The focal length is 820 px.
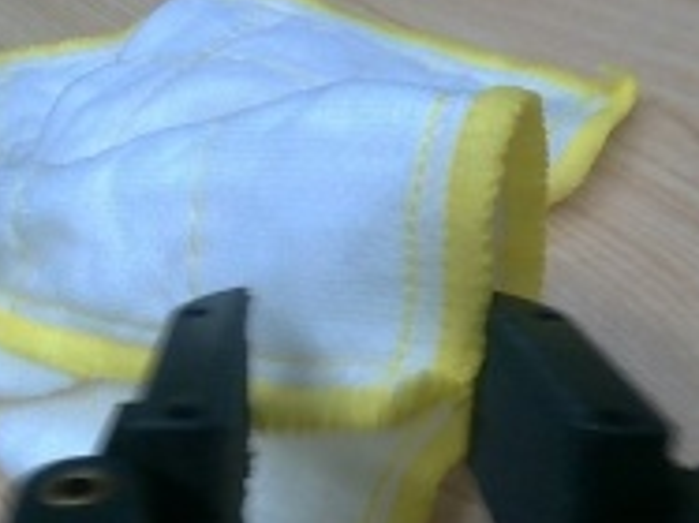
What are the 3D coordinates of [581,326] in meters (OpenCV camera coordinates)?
(0.046, 0.013, 0.166)

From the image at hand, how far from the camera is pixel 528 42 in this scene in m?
0.223

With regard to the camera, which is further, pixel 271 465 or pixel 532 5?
pixel 532 5

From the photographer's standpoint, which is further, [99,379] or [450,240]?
[99,379]

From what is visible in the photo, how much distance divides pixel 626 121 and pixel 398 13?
75 mm

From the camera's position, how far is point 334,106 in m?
0.106

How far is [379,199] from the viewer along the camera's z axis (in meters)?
0.097

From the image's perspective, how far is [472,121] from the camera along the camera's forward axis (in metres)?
0.097

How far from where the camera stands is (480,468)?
9.7 cm

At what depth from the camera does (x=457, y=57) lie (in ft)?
0.718

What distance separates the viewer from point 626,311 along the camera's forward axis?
0.549 feet

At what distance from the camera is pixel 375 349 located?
0.327 ft

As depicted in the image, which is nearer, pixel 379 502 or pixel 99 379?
pixel 379 502

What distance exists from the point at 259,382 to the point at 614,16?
16.6 cm

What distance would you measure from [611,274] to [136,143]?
100 millimetres

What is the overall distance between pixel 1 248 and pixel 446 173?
94 mm

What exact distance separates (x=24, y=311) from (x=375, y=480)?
0.083 metres

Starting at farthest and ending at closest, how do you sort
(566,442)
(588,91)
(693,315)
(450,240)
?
(588,91) > (693,315) > (450,240) > (566,442)

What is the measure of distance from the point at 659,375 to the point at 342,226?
0.287ft

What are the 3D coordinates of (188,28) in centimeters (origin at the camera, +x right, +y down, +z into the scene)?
(-4.5, -6.4, 22.6)

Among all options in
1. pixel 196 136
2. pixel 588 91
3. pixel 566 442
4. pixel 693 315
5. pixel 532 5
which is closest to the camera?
pixel 566 442

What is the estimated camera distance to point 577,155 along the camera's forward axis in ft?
0.611

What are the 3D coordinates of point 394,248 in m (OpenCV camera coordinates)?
(0.005, -0.001, 0.097)
